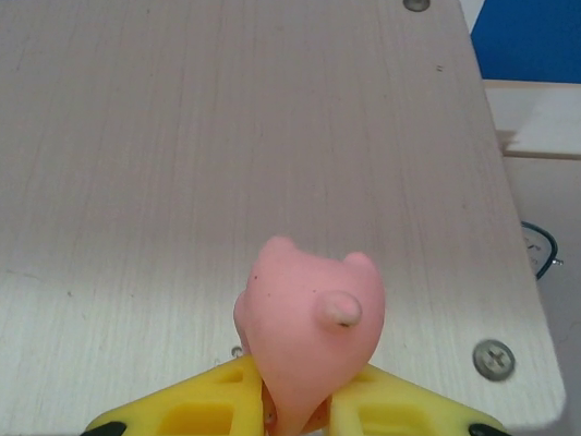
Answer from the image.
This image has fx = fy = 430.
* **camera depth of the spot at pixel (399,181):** 15.8cm
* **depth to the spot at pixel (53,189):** 16.4cm
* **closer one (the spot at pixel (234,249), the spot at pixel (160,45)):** the spot at pixel (234,249)
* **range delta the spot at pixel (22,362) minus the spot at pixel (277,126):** -3.5cm
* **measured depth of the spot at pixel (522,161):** 56.1cm
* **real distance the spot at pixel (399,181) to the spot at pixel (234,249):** 6.5cm
